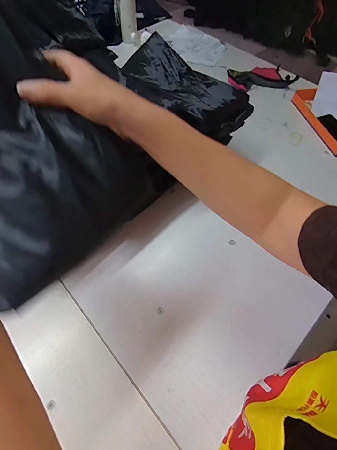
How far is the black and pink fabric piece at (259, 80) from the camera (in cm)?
96.6
